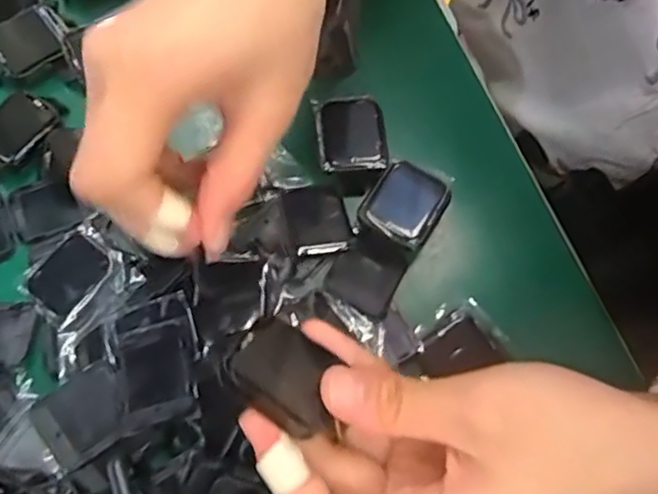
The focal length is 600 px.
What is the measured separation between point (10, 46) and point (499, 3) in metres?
0.28

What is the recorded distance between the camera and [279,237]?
0.958 feet

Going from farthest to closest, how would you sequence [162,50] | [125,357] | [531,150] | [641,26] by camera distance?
1. [531,150]
2. [125,357]
3. [641,26]
4. [162,50]

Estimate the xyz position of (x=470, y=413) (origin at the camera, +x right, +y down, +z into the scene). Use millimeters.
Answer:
(44, 51, 186)

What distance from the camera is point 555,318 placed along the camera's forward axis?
321 mm

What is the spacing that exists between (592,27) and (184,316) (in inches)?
8.53

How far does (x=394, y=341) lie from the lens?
0.29 metres

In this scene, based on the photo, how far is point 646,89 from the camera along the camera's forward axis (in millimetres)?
237

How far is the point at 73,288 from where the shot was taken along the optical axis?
0.29 metres

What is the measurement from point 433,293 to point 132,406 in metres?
0.17

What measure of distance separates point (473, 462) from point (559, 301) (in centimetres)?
16.4

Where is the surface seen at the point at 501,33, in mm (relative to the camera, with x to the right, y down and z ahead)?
(107, -133, 375)

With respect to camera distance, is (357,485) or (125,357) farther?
(125,357)

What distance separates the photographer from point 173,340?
0.870 feet

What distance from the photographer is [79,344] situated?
277 mm

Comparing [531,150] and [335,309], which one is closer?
[335,309]

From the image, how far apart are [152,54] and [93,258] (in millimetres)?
142

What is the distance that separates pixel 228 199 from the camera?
0.702 feet

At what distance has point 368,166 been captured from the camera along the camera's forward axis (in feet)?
1.02

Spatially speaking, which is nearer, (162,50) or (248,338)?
(162,50)

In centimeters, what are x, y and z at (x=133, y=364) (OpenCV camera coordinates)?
(-8.5, 5.1, 26.3)

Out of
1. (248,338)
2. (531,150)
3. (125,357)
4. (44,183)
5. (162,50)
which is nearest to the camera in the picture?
(162,50)
